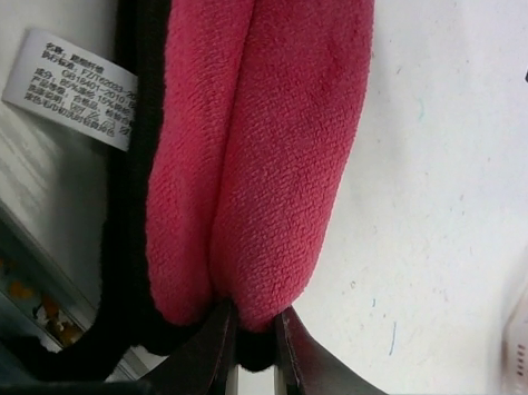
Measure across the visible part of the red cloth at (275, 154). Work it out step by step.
True span ≈ 5.6 cm
Edges: (160, 140), (344, 163)
Span in the image = √((344 − 160)² + (163 − 140)²) = 185 px
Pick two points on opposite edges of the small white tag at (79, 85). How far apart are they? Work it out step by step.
True span ≈ 2.2 cm
Edges: (63, 124), (93, 53)
Span in the image = √((93 − 63)² + (124 − 53)²) = 77 px
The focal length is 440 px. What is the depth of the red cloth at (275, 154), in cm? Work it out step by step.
Distance from the camera = focal length × true span ÷ span in the image = 440 × 5.6 ÷ 185 = 13.3 cm
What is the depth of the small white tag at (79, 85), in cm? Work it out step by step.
Distance from the camera = focal length × true span ÷ span in the image = 440 × 2.2 ÷ 77 = 12.6 cm
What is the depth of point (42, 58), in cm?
11.5
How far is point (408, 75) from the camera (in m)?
0.256
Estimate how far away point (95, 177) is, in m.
0.132
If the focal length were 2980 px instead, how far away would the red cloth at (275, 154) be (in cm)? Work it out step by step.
Distance from the camera = focal length × true span ÷ span in the image = 2980 × 5.6 ÷ 185 = 90.2 cm
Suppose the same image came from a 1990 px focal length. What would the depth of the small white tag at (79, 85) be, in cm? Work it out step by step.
Distance from the camera = focal length × true span ÷ span in the image = 1990 × 2.2 ÷ 77 = 56.9 cm
